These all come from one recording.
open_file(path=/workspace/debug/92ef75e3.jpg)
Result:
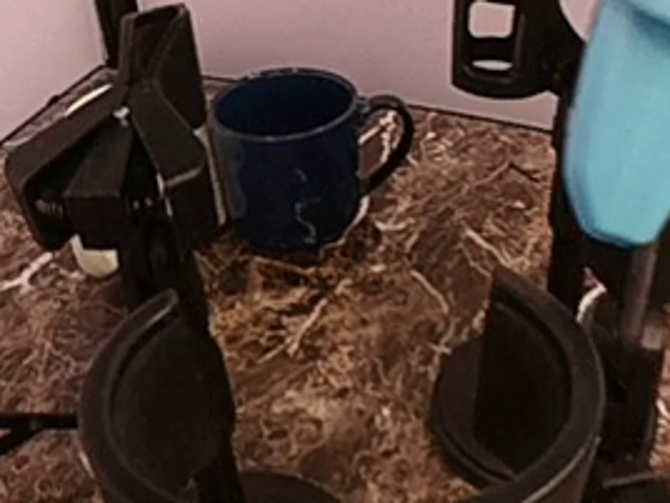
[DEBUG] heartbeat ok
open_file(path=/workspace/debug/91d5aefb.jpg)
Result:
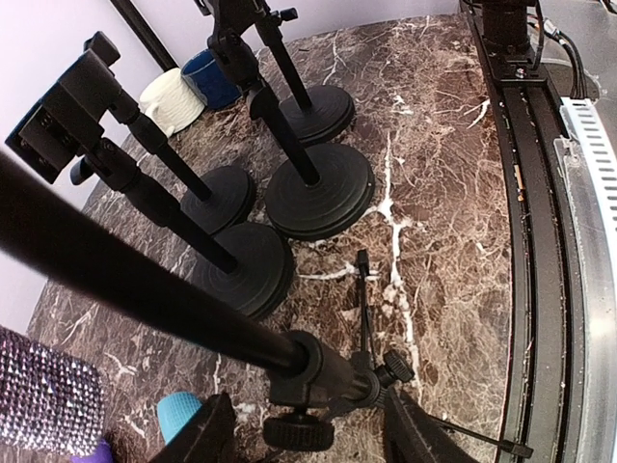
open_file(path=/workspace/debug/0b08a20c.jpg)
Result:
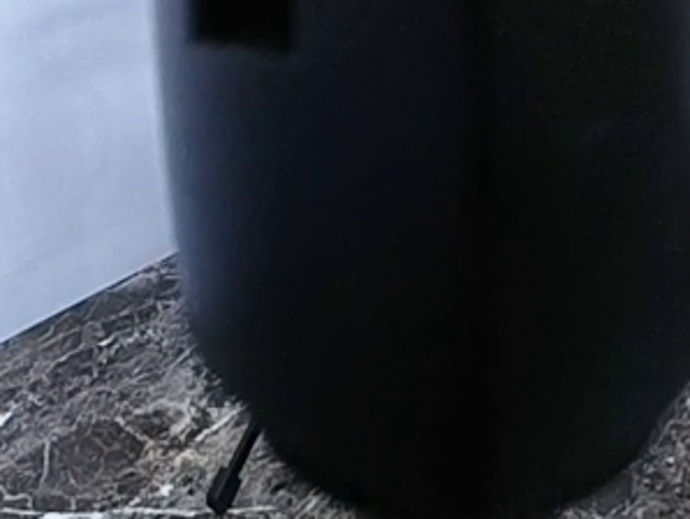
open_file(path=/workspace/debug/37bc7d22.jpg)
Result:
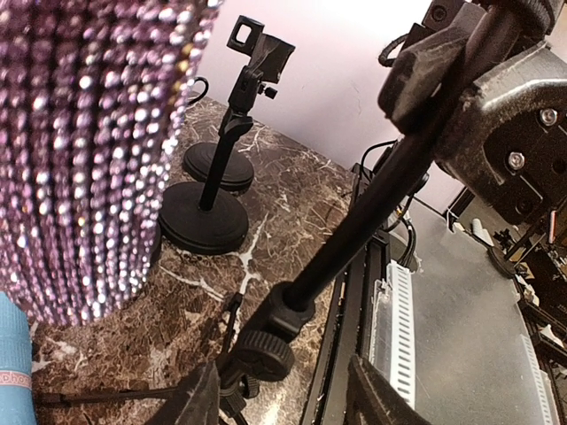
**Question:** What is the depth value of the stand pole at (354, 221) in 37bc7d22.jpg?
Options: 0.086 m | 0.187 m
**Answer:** 0.086 m

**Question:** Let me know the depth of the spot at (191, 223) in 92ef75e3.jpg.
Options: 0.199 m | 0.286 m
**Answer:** 0.199 m

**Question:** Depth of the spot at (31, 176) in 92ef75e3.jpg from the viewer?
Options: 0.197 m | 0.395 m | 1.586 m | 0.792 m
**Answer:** 0.197 m

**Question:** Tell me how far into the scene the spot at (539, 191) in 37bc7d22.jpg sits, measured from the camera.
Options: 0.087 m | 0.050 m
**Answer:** 0.087 m

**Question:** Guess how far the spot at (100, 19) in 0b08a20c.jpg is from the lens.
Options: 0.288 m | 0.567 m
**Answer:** 0.567 m

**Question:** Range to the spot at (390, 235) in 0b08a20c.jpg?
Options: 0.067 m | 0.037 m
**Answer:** 0.037 m

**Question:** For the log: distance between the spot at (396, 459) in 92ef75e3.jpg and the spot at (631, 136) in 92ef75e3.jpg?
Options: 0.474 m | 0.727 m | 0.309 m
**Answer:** 0.309 m

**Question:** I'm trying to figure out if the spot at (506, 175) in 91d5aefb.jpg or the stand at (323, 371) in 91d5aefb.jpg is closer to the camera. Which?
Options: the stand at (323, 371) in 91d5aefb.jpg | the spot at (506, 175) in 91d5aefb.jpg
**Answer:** the stand at (323, 371) in 91d5aefb.jpg

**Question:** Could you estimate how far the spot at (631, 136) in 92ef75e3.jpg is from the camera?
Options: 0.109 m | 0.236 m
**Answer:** 0.109 m

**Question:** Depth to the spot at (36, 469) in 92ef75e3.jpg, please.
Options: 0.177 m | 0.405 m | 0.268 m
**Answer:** 0.405 m

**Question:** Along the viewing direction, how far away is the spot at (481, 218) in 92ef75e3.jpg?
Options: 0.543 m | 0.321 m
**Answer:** 0.543 m

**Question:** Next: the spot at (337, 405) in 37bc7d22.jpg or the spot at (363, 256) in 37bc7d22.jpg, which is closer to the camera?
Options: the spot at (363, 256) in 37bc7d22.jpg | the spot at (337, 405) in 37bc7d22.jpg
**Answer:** the spot at (337, 405) in 37bc7d22.jpg

